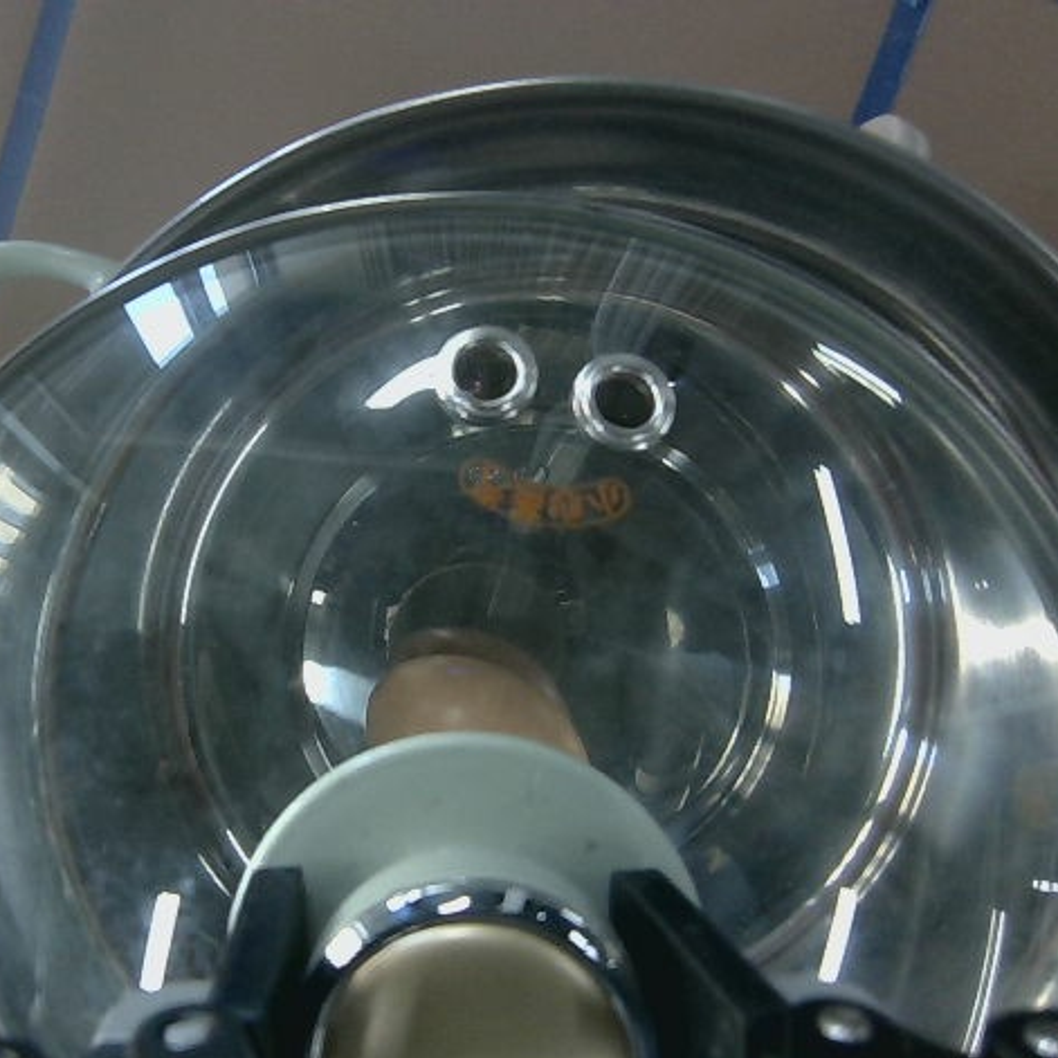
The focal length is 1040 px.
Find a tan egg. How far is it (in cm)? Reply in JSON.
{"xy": [432, 695], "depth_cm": 25.7}
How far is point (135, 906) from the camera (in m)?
0.233
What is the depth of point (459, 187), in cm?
19.1
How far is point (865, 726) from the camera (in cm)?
24.2
